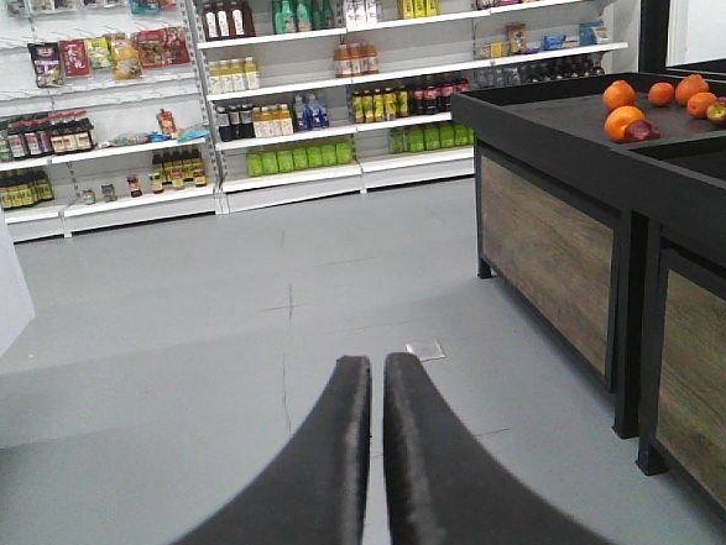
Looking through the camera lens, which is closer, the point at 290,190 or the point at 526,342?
the point at 526,342

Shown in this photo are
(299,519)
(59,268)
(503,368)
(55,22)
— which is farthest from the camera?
(55,22)

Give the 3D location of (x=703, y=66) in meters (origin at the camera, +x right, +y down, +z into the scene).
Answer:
(1.325, -0.807, 2.361)

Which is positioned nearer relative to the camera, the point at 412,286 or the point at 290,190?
the point at 412,286

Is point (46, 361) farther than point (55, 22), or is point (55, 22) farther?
point (55, 22)

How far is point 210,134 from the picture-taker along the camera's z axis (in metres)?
4.00

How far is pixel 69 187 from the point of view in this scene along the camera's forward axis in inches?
160.07

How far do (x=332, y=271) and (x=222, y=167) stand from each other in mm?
1678

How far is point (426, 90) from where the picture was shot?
3970mm

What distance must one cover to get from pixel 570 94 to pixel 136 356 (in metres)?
1.91

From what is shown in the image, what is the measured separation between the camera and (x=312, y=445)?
8.5 centimetres

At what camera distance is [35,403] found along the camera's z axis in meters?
2.05

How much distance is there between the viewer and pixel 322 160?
411.0cm

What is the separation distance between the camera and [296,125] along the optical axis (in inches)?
157.90

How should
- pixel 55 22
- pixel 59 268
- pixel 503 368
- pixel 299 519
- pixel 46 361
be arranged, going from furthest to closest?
pixel 55 22
pixel 59 268
pixel 46 361
pixel 503 368
pixel 299 519

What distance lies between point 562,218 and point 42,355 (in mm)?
1948

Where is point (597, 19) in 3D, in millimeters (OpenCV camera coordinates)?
(1627, -1760, 4192)

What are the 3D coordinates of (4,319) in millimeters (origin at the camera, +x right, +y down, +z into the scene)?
(-960, 125, 1678)

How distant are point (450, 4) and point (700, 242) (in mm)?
3397

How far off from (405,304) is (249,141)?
1987 millimetres

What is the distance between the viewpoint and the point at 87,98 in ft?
12.88

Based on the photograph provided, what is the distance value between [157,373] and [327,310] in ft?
2.18

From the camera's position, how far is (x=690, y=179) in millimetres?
995
